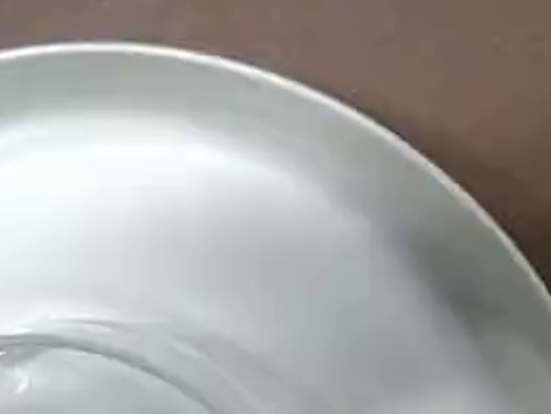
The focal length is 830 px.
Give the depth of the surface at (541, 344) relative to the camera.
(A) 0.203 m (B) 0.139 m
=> (B)
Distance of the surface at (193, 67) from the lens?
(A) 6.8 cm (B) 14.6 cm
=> (B)
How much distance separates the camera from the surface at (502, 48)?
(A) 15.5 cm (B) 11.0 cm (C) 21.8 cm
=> (A)
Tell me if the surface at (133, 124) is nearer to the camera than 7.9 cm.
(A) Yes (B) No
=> (B)
